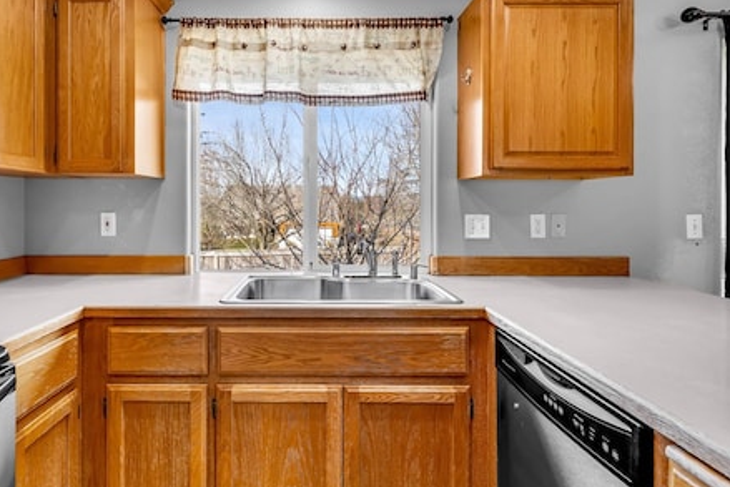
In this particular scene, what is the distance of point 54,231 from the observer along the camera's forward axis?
2355mm

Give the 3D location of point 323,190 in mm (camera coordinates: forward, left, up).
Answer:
(2547, 200, 250)

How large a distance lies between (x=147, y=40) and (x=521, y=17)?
1492mm

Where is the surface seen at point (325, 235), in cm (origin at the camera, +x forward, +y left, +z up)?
(254, 19, 4)

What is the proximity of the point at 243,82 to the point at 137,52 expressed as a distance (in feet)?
1.57

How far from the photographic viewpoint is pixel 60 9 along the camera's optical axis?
6.45 ft

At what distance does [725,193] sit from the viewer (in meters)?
2.55

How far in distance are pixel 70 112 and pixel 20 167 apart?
31 cm

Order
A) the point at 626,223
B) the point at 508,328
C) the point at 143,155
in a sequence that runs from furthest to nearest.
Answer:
the point at 626,223
the point at 143,155
the point at 508,328

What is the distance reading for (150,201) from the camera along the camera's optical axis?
95.0 inches

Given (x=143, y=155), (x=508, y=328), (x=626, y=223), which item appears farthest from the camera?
(x=626, y=223)

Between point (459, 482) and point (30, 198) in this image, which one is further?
point (30, 198)

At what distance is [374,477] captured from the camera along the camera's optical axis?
179 centimetres

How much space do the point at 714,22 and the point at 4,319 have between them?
3.02 metres

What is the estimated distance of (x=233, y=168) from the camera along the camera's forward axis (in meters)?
2.51

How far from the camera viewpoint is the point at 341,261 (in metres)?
2.55

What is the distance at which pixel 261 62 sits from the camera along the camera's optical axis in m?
2.37

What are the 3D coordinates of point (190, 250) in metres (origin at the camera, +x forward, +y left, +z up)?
(2.47, 0.81, -0.03)

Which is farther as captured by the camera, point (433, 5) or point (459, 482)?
point (433, 5)

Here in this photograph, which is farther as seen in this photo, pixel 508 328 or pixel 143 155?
pixel 143 155

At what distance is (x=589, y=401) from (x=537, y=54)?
1.43m

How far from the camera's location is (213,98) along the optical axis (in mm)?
2356

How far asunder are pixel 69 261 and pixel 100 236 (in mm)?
174
